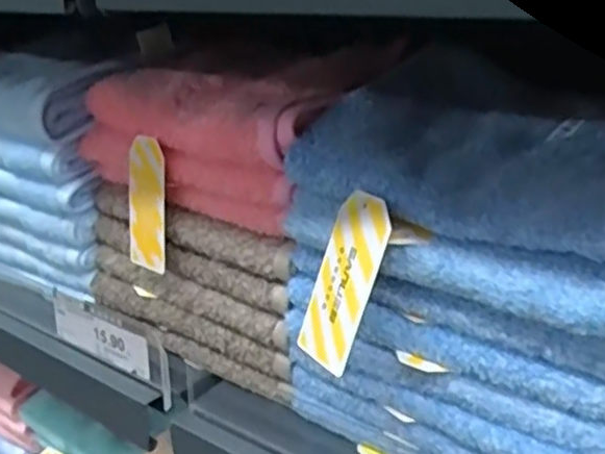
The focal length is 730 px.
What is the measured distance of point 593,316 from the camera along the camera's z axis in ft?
0.919

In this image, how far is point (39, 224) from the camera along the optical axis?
0.537m

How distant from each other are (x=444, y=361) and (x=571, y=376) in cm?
5.7

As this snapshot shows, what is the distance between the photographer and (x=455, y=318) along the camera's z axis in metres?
0.336

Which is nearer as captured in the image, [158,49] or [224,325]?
[224,325]

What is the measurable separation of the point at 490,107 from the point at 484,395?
17.1 cm

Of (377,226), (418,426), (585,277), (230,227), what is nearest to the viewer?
(585,277)

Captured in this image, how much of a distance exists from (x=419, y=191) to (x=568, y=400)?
110 millimetres

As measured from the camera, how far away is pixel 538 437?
1.074ft

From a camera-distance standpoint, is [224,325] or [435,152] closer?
[435,152]

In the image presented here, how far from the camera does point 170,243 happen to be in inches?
18.20

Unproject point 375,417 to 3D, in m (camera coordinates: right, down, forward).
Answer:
(0.039, 0.102, 0.392)

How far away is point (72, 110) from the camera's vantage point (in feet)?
1.624

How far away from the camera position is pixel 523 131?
37.8 centimetres

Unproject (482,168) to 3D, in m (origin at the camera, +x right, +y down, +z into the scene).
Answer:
(0.084, -0.028, 0.344)

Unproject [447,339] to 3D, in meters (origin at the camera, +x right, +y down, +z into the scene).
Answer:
(0.067, 0.053, 0.343)

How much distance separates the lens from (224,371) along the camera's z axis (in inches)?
18.39

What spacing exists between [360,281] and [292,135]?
92mm

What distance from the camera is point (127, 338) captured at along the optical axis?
0.475 metres

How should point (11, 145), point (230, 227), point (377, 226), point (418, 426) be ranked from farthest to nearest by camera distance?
point (11, 145) > point (230, 227) > point (418, 426) > point (377, 226)

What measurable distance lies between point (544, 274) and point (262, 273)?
0.171m

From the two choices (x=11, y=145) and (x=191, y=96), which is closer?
(x=191, y=96)

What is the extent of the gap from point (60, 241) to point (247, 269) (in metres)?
0.187
